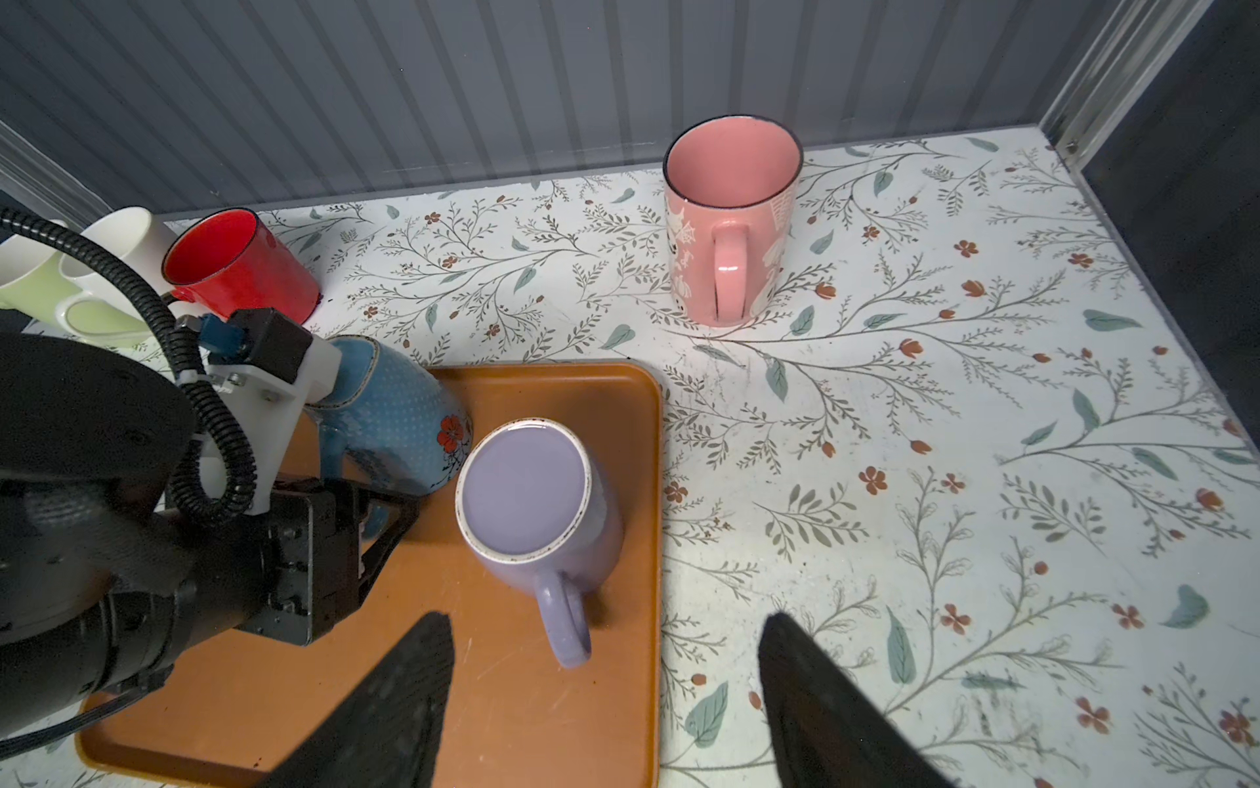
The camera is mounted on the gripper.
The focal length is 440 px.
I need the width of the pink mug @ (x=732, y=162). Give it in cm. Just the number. 7.8
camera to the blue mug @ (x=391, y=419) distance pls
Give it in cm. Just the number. 26.5
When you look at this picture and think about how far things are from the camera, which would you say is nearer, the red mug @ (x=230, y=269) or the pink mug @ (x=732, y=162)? pink mug
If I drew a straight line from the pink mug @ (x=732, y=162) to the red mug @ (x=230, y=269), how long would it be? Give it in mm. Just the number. 419
